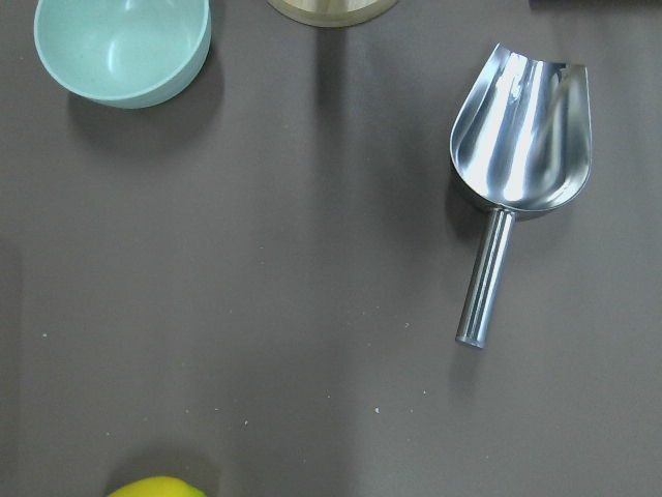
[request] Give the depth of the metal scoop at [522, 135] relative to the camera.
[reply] 35.6 cm.
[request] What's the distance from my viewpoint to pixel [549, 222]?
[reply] 36.2 cm.
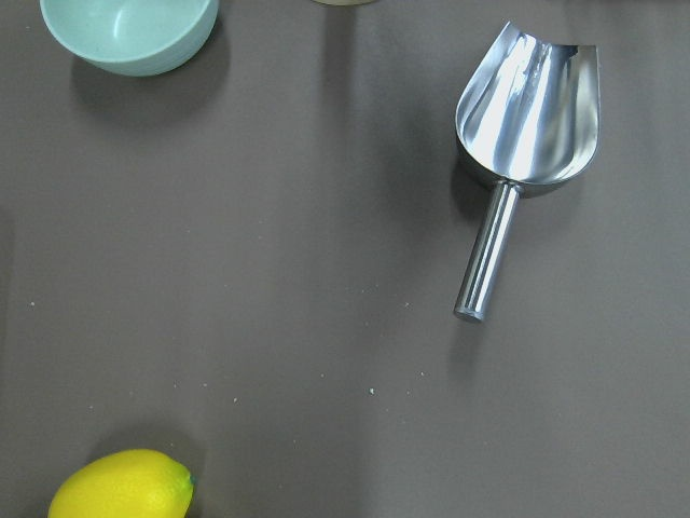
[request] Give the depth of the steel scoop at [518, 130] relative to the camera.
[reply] 35.8 cm.
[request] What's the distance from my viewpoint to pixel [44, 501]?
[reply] 35.0 cm.
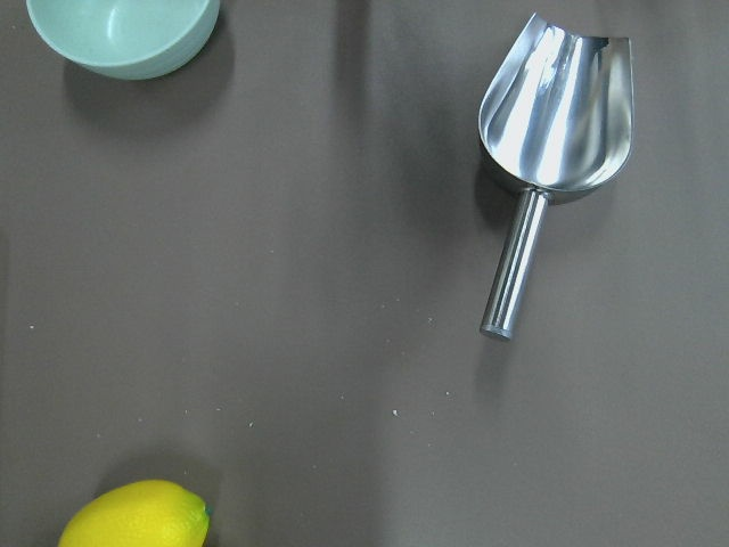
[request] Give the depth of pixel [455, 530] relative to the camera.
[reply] 33.5 cm.
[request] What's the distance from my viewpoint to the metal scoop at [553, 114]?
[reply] 35.7 cm.
